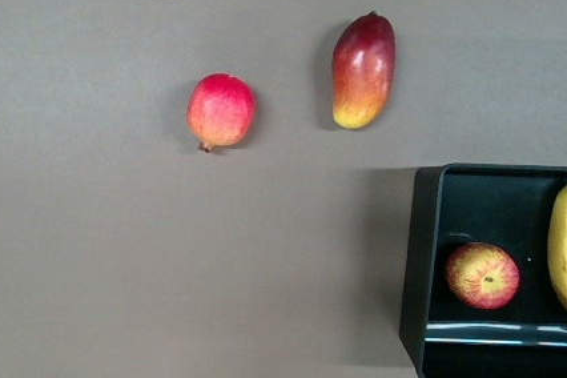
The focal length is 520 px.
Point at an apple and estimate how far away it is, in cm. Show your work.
Location: (483, 276)
Edges: (483, 242), (483, 309)
Size in the image = 309 − 242 = 67 px
Actual size ≈ 7.6 cm
Distance from the camera = focal length × actual size / size in the image = 520 × 7.6 / 67 = 59.0 cm
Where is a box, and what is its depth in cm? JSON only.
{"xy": [527, 342], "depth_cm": 65.4}
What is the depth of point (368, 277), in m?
0.647
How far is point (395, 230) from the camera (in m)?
0.635
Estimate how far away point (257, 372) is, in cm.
67.4
